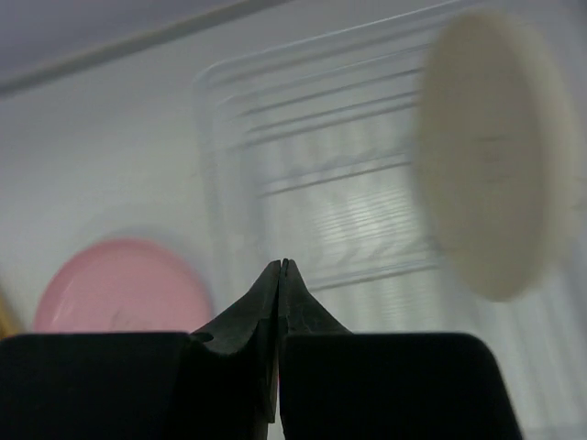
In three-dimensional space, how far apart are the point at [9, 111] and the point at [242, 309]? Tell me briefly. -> The estimated distance from the point at [242, 309] to the point at [9, 111] is 574 millimeters.
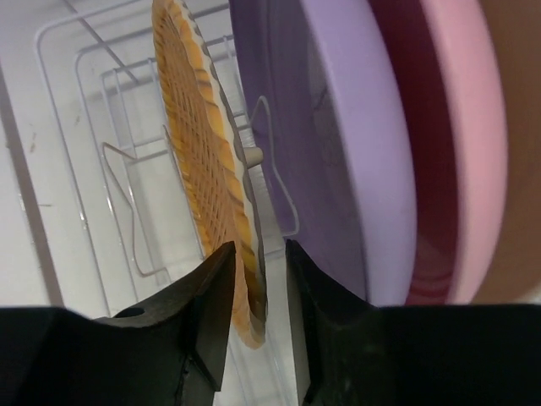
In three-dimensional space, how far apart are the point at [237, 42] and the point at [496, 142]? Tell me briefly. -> The estimated distance from the point at [496, 142] to the point at [237, 42] is 174 millimeters.
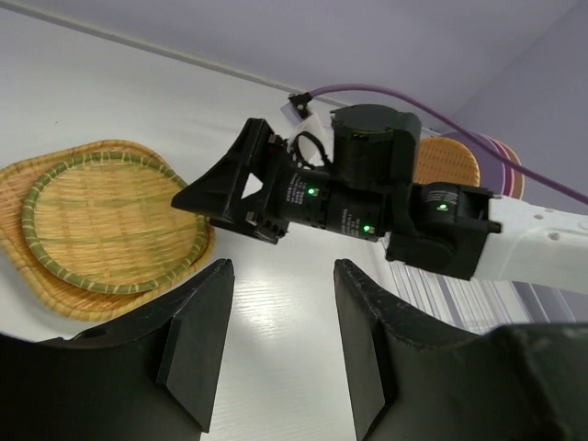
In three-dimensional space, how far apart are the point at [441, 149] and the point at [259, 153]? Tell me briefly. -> The estimated distance from the point at [259, 153] to the point at [441, 149] is 375 millimeters.
